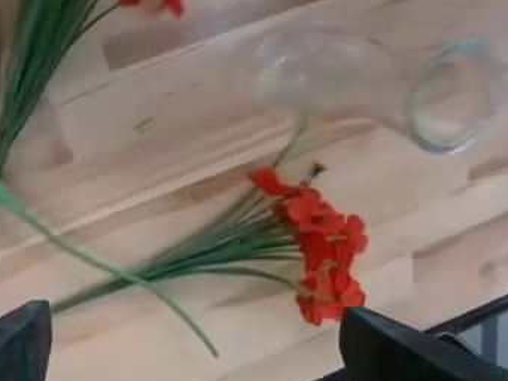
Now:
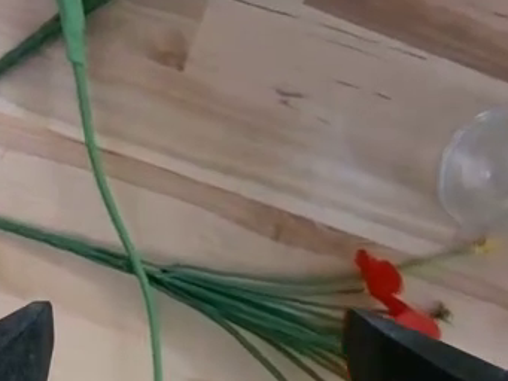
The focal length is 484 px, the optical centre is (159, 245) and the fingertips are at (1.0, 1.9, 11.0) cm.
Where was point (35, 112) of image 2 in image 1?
[12, 245]
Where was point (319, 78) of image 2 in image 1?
[154, 101]
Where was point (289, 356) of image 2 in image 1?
[249, 258]
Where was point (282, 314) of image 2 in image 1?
[230, 241]
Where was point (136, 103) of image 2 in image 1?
[64, 196]
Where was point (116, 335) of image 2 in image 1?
[153, 317]
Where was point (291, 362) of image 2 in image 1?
[254, 260]
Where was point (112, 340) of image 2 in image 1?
[153, 321]
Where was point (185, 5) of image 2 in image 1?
[46, 126]
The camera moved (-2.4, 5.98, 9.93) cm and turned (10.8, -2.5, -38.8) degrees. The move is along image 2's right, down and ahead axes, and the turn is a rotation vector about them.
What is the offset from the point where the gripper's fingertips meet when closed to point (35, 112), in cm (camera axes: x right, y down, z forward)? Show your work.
Same point in image 1: (12, 245)
Lens distortion: small
Without the rotation = (12, 245) rotated by (-10.8, 2.5, 38.8) degrees = (36, 245)
Parallax in y = 245 - 112 = 133 px
Pixels from centre = 245 - 245 = 0 px
Depth = (focal length * move down - pixels from centre * move ahead) / parallax = (484 * 5.98 - 0 * 9.93) / 133 = (2894.32 - 0) / 133 = 2894.32 / 133 = 21.8 cm
Right of the camera = (x - centre x) * depth / focal length = (35 - 159) * 21.8 / 484 = -5.6 cm
Down from the camera = (y - centre y) * depth / focal length = (112 - 245) * 21.8 / 484 = -6.0 cm
Offset = (right, down, depth) - fingertips = (-5.6, -6.0, 21.8) - (1.0, 1.9, 11.0) = (-6.6, -7.9, 10.8) cm
Between the fingers? no
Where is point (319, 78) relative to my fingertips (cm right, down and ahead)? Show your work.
Same point in image 1: (154, 101)
Lens distortion: small
Without the rotation = (154, 101) rotated by (-10.8, 2.5, 38.8) degrees = (233, 223)
Parallax in y = 223 - 78 = 145 px
Pixels from centre = 223 - 245 = -22 px
Depth = (focal length * move down - pixels from centre * move ahead) / parallax = (484 * 5.98 - (-22) * 9.93) / 145 = (2894.32 - (-218.46)) / 145 = 3112.78 / 145 = 21.5 cm
Right of the camera = (x - centre x) * depth / focal length = (319 - 159) * 21.5 / 484 = 7.1 cm
Down from the camera = (y - centre y) * depth / focal length = (78 - 245) * 21.5 / 484 = -7.4 cm
Offset = (right, down, depth) - fingertips = (7.1, -7.4, 21.5) - (1.0, 1.9, 11.0) = (6.1, -9.3, 10.5) cm
Between the fingers? no
